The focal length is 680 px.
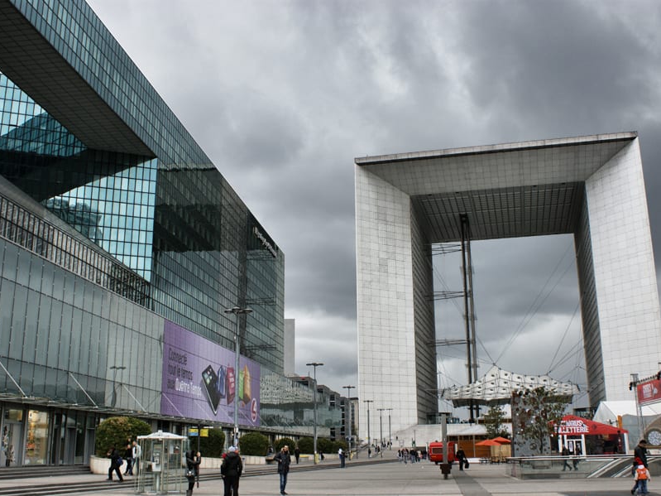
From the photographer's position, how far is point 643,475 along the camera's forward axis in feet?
68.8

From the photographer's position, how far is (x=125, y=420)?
136ft

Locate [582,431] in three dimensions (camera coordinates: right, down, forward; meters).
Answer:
(17.84, 12.98, 48.14)

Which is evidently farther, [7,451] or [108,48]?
[108,48]

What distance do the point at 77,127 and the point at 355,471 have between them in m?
53.1

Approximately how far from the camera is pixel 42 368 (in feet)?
127

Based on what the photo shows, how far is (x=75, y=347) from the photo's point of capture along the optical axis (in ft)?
141

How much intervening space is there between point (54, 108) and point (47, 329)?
42.1m

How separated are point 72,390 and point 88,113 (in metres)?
42.8

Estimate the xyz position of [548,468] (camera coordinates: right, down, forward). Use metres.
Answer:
(10.46, 10.53, 32.63)

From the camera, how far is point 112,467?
1282 inches

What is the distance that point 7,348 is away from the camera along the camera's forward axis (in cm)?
3560

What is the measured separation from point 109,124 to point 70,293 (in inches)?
1642

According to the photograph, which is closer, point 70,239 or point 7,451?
point 7,451

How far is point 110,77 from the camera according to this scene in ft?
243

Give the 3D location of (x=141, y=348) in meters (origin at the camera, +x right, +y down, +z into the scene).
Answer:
(-14.70, 7.81, 53.64)

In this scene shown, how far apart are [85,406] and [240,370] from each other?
122 feet

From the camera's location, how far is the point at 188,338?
64.5 metres

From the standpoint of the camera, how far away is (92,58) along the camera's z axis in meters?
69.8

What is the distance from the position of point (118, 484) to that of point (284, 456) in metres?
9.18

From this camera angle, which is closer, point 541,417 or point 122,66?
point 541,417

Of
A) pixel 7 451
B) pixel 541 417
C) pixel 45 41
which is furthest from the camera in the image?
pixel 45 41

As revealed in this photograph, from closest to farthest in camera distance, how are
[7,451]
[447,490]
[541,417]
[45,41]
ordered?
1. [447,490]
2. [7,451]
3. [541,417]
4. [45,41]
